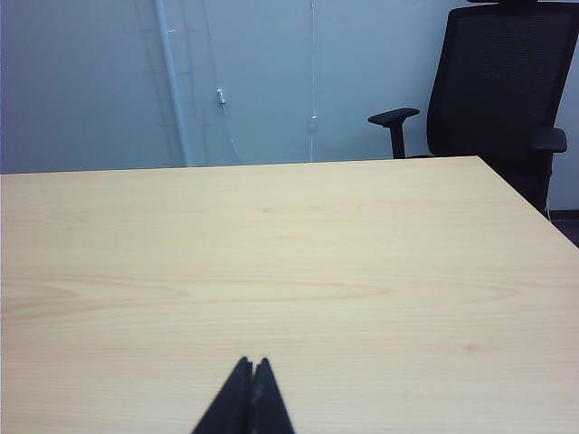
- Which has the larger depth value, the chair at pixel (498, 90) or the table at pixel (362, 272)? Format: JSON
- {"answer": "chair"}
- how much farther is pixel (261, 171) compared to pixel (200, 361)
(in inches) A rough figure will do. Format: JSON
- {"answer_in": 16}
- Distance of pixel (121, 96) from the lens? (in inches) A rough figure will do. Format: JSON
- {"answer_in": 72}
